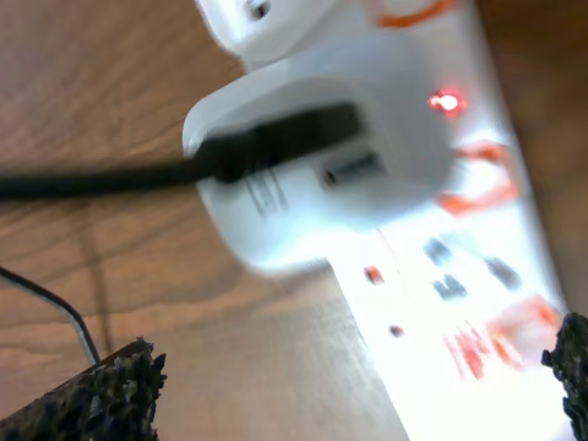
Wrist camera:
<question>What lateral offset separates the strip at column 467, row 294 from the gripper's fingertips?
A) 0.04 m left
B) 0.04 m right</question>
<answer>B</answer>
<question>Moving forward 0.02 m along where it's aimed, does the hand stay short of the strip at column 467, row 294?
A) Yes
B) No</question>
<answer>A</answer>
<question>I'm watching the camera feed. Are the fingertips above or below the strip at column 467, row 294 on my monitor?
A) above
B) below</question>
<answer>B</answer>
